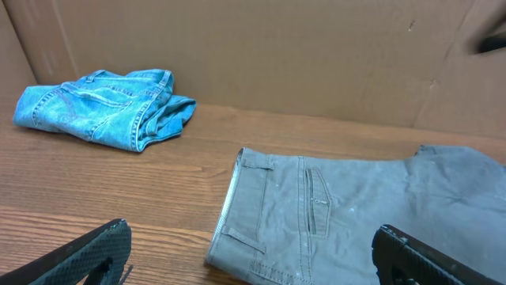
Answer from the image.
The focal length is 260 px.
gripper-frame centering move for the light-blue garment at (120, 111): 9.1 in to the left / 2.9 in down
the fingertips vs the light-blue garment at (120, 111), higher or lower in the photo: lower
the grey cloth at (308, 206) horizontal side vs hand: right
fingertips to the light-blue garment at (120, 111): 16.8 in
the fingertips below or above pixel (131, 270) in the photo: above
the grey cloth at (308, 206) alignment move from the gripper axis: 2.9 in to the right / 6.1 in down
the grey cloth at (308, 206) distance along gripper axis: 7.9 in
